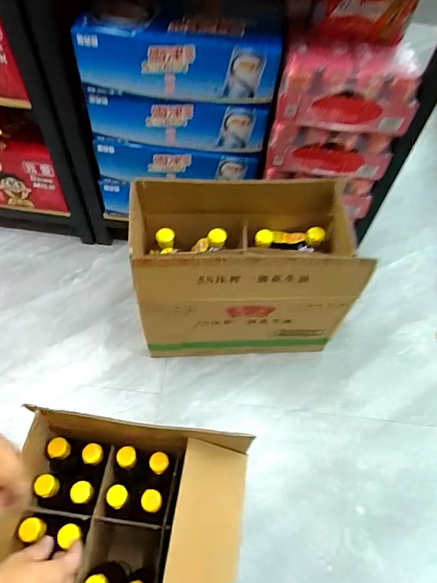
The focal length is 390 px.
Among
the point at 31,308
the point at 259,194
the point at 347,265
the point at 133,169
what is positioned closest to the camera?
the point at 347,265

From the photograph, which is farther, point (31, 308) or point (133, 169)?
point (31, 308)

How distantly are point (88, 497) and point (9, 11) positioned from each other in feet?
2.87

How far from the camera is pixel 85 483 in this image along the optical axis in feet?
2.19

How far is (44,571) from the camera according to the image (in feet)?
1.26

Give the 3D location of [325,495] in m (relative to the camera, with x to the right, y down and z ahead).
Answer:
(0.241, 0.462, 0.887)

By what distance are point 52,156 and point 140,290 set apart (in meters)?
0.47

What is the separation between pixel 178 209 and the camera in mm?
939

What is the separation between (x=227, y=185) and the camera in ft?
2.87

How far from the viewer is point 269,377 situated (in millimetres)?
1032

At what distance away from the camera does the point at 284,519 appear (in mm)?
860

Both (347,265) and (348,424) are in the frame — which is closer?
(347,265)

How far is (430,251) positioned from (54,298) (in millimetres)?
1189

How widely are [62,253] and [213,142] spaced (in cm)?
60.9

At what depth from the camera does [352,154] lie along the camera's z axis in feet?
2.84

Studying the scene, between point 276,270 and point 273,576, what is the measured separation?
61.8 cm

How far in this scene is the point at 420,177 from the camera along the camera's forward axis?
1.48 metres

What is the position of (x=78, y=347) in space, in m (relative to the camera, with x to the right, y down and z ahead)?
(-0.375, 0.150, 1.054)

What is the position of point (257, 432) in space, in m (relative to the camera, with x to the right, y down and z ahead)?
(0.096, 0.346, 0.963)

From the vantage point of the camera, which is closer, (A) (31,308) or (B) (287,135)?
(B) (287,135)

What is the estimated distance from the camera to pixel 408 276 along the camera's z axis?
1.22 m

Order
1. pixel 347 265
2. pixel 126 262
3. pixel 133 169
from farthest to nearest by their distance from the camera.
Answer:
pixel 126 262
pixel 133 169
pixel 347 265

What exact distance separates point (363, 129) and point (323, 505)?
0.82 m
